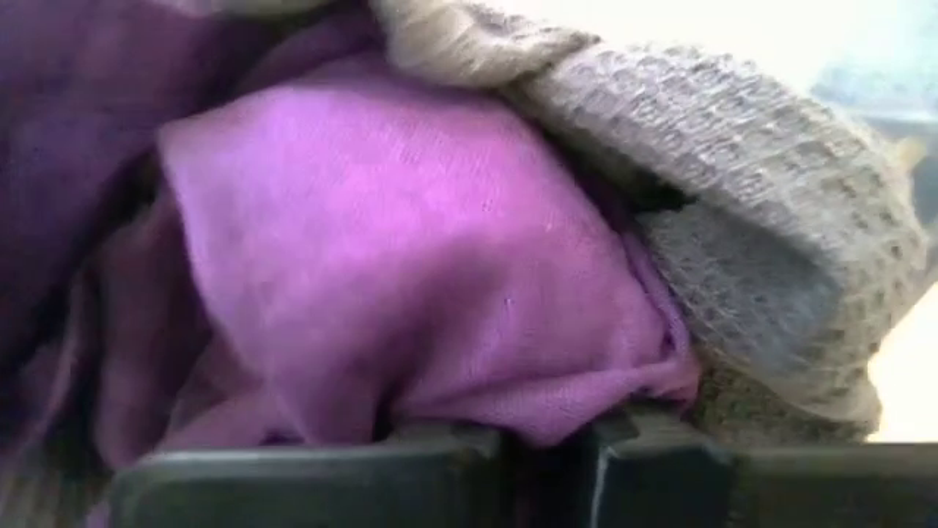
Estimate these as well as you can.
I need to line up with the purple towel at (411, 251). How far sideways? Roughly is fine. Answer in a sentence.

The lateral offset of the purple towel at (411, 251) from the gripper fingertips is 19 millimetres to the left.

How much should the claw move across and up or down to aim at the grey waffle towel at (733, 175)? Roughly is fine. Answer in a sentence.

Before approaching the grey waffle towel at (733, 175), the arm must first move 28 millimetres to the right and 44 millimetres up.

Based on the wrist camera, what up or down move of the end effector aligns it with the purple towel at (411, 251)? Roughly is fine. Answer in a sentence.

The TCP, moving up or down in the tool frame to center on the purple towel at (411, 251), needs to go 34 millimetres up.

